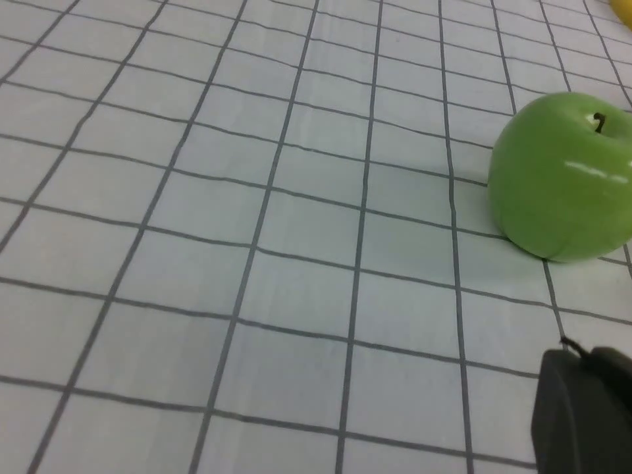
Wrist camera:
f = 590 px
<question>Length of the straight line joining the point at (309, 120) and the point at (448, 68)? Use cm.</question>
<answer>13.0 centimeters.</answer>
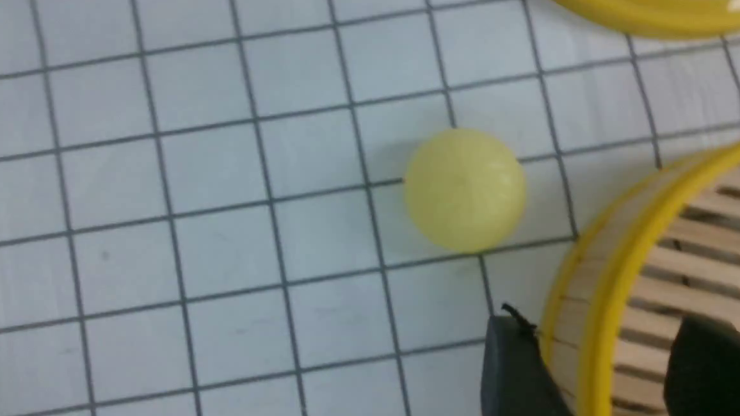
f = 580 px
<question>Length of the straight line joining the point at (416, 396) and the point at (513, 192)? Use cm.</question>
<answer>10.6 centimeters.</answer>
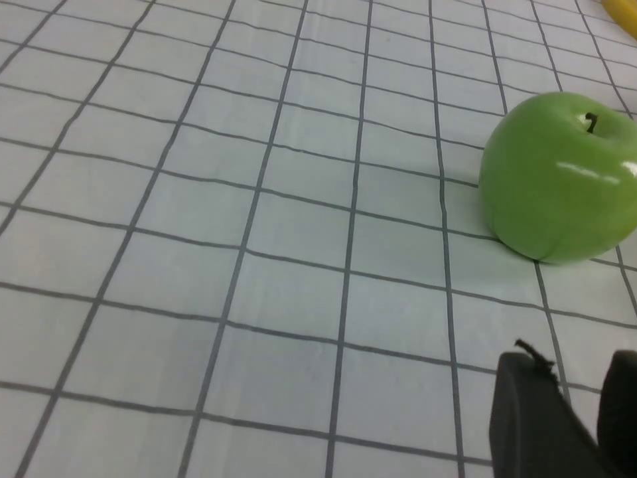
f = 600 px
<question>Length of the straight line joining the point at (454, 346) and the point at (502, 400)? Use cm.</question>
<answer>14.9 centimeters.</answer>
